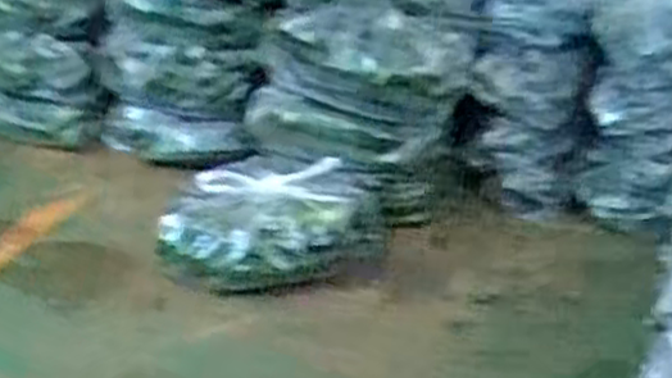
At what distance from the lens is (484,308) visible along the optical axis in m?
1.479

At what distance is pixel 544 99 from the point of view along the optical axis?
1775mm

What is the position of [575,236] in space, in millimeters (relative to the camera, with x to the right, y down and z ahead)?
(458, 92, 1867)

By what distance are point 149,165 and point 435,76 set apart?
2.035 ft

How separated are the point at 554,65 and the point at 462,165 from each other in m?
0.245

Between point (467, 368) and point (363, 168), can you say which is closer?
point (467, 368)

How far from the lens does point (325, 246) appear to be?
153.1cm

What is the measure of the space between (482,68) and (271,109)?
386 mm

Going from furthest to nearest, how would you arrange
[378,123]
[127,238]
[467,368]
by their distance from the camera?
[127,238], [378,123], [467,368]

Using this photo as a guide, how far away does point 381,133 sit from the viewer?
1662 mm

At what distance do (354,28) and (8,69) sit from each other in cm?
74.6

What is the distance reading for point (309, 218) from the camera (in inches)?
59.70

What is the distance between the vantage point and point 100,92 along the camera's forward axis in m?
1.890

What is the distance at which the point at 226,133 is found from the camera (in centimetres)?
182.5

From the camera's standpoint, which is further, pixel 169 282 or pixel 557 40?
pixel 557 40

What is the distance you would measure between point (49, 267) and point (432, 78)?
2.370 ft

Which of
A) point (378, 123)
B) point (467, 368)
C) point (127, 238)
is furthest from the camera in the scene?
point (127, 238)

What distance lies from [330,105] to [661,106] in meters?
0.583

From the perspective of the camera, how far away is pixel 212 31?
1.768 metres

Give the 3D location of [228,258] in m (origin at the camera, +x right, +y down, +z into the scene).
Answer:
(-0.169, 0.109, 1.499)

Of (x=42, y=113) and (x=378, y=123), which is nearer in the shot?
(x=378, y=123)

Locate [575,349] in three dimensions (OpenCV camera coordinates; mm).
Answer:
(378, 255, 1534)

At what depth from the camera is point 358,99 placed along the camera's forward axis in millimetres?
1646
